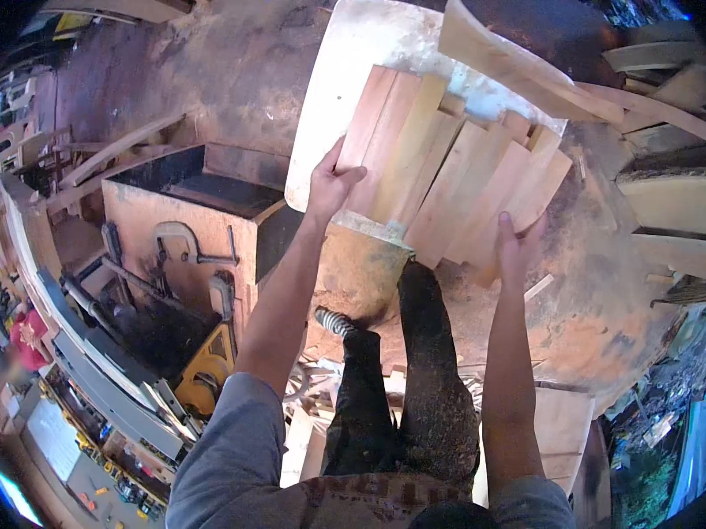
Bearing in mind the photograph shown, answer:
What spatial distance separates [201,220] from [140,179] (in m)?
0.54

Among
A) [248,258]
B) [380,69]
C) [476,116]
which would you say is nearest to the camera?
[380,69]

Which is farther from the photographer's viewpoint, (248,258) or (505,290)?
(248,258)

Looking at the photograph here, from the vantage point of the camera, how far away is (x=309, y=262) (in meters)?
0.41

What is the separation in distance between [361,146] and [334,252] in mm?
754

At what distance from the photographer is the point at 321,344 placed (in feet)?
4.88

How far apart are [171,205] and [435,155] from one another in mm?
570

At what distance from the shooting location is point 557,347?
3.714ft

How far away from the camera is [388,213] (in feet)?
1.56

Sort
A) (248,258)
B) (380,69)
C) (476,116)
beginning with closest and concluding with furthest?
(380,69) < (476,116) < (248,258)

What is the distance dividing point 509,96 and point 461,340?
1130 millimetres

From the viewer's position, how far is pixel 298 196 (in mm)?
580

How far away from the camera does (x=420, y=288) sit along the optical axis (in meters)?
0.78

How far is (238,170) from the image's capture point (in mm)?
1061

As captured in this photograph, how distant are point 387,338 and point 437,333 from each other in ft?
2.46

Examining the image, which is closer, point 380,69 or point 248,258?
point 380,69

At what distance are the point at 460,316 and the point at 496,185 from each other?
903 mm

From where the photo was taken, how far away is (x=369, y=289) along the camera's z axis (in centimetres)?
121.6

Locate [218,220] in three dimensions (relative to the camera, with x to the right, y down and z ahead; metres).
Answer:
(-0.274, -0.091, 0.500)

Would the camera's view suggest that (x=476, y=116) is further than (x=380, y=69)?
Yes

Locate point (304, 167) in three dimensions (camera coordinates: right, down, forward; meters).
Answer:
(-0.104, -0.208, 0.548)

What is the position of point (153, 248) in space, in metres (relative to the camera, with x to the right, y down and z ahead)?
(-0.588, -0.054, 0.637)

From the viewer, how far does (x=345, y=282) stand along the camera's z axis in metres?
1.23
